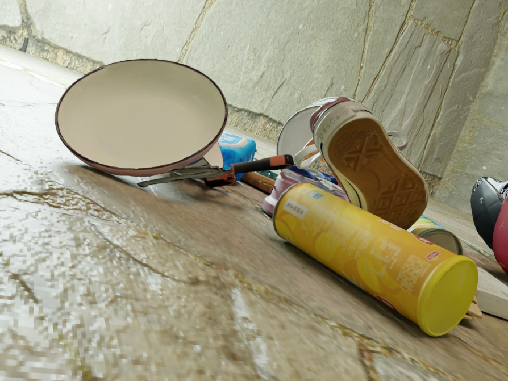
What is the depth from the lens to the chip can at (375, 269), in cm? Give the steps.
Edge pixels: (284, 190), (467, 312)
Real size across the view ~ 20.9 cm
Apparent size = sqrt((467 - 284)**2 + (312 - 190)**2) = 220 px
Focal length ~ 520 px
Depth = focal length * real size / apparent size = 520 * 20.9 / 220 = 49.4 cm
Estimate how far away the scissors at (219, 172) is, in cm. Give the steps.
Edge pixels: (139, 182), (293, 161)
Real size across the view ~ 19.1 cm
Apparent size = sqrt((293 - 139)**2 + (182 - 161)**2) = 155 px
Depth = focal length * real size / apparent size = 520 * 19.1 / 155 = 64.1 cm
